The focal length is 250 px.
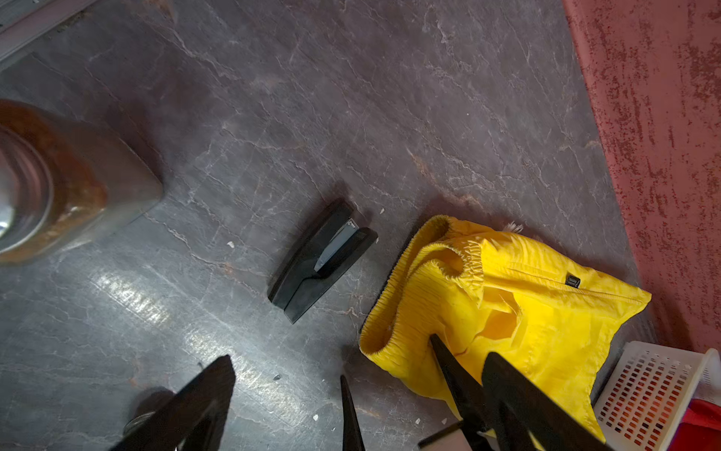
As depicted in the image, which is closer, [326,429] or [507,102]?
[326,429]

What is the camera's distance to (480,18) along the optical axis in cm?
28.6

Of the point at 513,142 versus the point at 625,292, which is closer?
the point at 513,142

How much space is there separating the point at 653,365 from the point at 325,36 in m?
0.775

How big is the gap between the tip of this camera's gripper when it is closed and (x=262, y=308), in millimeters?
159

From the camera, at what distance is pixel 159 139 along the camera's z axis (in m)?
0.182

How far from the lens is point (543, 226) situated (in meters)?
0.381

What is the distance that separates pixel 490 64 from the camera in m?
0.300

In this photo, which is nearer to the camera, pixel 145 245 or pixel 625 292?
pixel 145 245

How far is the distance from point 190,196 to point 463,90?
29.3 centimetres

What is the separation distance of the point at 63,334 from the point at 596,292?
58.0 centimetres

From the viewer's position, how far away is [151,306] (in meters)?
0.193

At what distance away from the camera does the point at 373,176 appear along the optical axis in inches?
10.06

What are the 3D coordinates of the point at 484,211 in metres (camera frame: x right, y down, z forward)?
(0.163, -0.015, 0.326)

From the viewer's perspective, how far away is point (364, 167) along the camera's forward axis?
25.0 centimetres

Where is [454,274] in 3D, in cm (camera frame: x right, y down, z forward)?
(9.5, 4.7, 24.9)

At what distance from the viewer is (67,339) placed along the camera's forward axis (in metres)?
0.176

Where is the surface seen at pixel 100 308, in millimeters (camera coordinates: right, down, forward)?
(-184, 56, 181)

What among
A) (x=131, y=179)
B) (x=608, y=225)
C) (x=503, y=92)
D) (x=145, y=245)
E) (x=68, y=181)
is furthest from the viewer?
(x=608, y=225)

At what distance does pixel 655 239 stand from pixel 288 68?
710 millimetres

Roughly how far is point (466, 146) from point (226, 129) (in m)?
0.253

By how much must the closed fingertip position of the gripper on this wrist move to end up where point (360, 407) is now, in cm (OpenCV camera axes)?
(0.4, 14.2, 19.0)

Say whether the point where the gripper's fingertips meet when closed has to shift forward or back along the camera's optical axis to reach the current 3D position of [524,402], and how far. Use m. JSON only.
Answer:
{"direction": "back", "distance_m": 0.023}

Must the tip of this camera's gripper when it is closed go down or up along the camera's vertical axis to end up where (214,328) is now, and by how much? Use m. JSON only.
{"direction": "down", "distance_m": 0.031}

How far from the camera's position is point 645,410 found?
1.486ft

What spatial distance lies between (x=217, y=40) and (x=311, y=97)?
0.076m

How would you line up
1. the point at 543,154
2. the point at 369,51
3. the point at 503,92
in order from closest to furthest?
1. the point at 369,51
2. the point at 503,92
3. the point at 543,154
